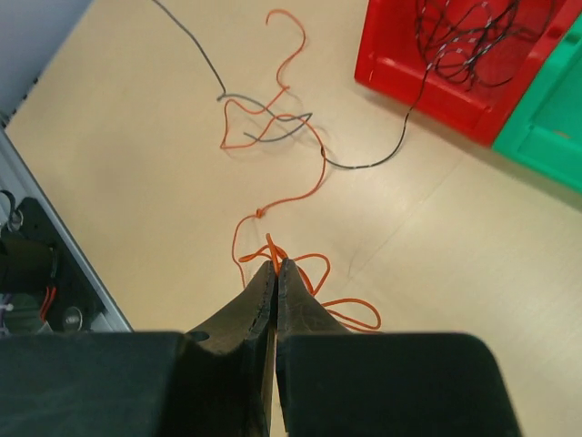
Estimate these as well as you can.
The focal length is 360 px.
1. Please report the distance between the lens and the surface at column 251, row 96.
367 millimeters
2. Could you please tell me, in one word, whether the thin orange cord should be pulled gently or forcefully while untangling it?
Gently.
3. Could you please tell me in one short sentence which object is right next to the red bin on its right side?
A green bin is right next to the red bin.
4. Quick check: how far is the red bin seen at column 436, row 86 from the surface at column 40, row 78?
532 millimeters
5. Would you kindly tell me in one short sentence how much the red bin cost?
I'm sorry, but I can't tell the red bin's price from the photo.
